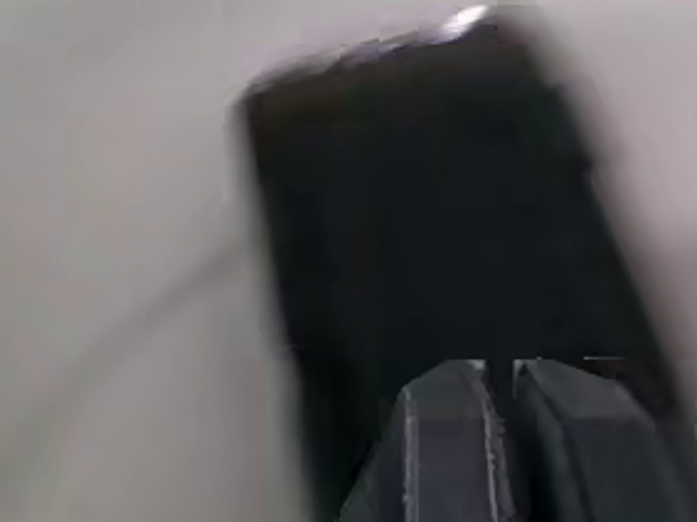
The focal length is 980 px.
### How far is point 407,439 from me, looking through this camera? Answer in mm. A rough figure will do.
73

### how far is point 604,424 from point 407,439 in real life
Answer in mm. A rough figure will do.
15

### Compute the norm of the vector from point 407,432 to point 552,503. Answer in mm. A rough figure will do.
12

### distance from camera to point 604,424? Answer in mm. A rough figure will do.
72

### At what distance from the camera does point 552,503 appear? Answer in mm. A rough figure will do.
68

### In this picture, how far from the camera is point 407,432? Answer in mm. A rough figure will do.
74

